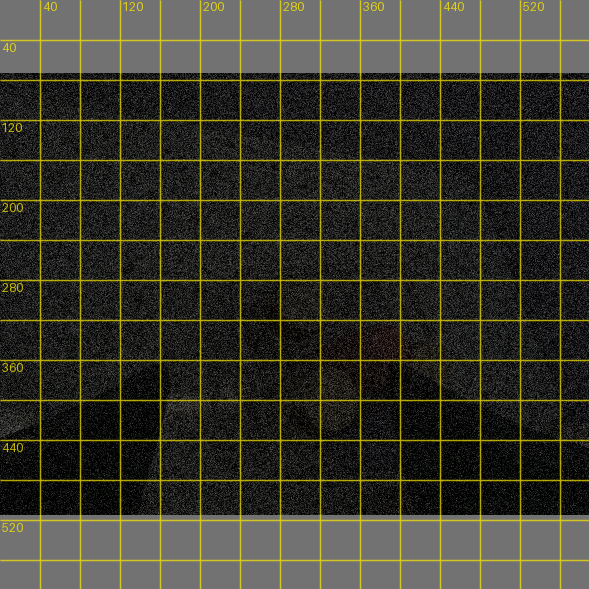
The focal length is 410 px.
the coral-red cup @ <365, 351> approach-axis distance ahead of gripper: 0.168 meters
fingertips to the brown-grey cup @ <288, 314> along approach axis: 0.189 meters
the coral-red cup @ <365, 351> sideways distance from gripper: right 0.078 meters
